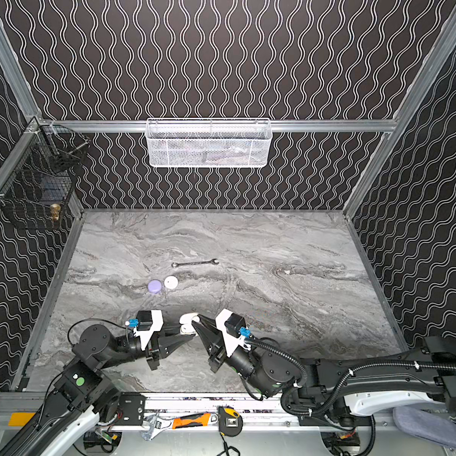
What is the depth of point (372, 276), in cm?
108.6
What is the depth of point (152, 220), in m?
1.19
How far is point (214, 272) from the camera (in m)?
1.04
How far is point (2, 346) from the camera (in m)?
0.80
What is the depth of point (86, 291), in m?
0.99
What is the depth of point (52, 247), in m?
1.07
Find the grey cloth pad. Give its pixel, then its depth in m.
(421, 423), 0.721 m
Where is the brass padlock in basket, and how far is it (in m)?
(55, 208), 0.833 m
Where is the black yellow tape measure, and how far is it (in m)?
(228, 418), 0.721 m
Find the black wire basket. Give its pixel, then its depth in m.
(37, 192), 0.949 m
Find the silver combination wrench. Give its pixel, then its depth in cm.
(214, 261), 106.3 cm
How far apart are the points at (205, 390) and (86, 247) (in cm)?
68.0
